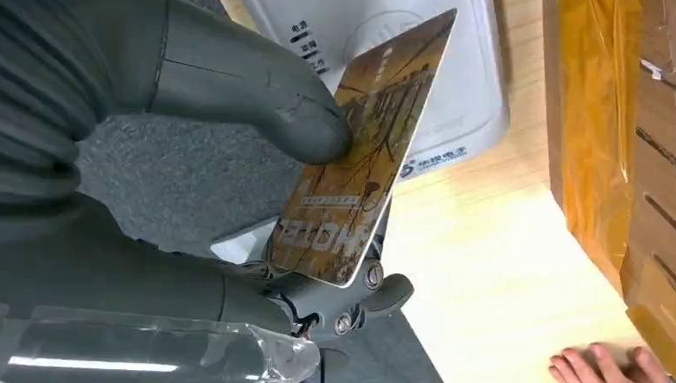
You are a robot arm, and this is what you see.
Relative to the camera, the spot at pixel (602,131) sits at a depth of 14.8 centimetres.
Relative to the camera, the spot at pixel (493,307) sits at a depth of 33.6 centimetres.
Relative to the camera, the spot at pixel (574,194) sits at a depth of 19.3 centimetres.
Relative to the camera, the spot at pixel (647,271) sits at a depth of 15.1 centimetres.
Relative to the camera, the spot at pixel (162,209) sits at a depth of 125.8 centimetres.
Relative to the camera, the spot at pixel (188,188) sits at a depth of 120.0 centimetres.
